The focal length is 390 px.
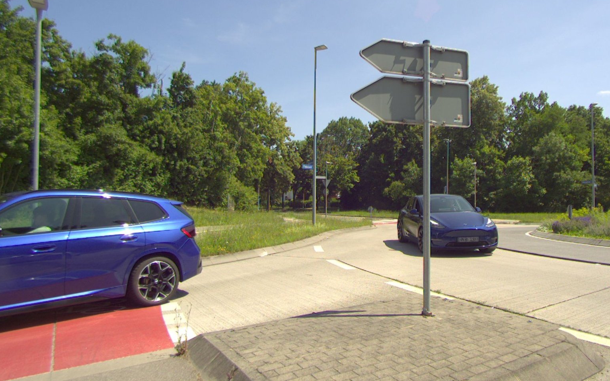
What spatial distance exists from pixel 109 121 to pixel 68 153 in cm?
316

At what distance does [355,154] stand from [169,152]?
52674 millimetres

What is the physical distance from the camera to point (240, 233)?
13.0m

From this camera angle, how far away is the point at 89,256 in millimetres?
5113

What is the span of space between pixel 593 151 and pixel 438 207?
182ft

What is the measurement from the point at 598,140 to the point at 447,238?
5703cm

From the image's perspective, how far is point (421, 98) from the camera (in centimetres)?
438

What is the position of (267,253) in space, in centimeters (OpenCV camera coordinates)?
(-102, 165, 1068)

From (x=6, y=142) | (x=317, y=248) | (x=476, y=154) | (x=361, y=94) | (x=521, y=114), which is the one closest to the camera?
(x=361, y=94)

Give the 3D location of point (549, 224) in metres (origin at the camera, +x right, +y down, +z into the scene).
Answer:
(8.94, 1.21, 13.96)

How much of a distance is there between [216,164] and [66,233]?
2248 cm

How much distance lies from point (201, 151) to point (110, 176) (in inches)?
272

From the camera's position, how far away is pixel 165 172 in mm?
23888

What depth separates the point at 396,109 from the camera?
4386 millimetres

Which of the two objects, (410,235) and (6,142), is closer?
(410,235)

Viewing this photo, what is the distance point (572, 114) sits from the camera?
53586 mm

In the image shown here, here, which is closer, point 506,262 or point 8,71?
point 506,262

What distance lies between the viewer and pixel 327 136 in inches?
2419

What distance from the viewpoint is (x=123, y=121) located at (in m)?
23.7

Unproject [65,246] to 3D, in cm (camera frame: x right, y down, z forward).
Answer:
(-293, 66, 492)

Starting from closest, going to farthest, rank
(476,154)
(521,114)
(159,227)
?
(159,227) → (476,154) → (521,114)

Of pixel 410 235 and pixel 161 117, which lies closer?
pixel 410 235

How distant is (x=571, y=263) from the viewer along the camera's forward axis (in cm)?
818
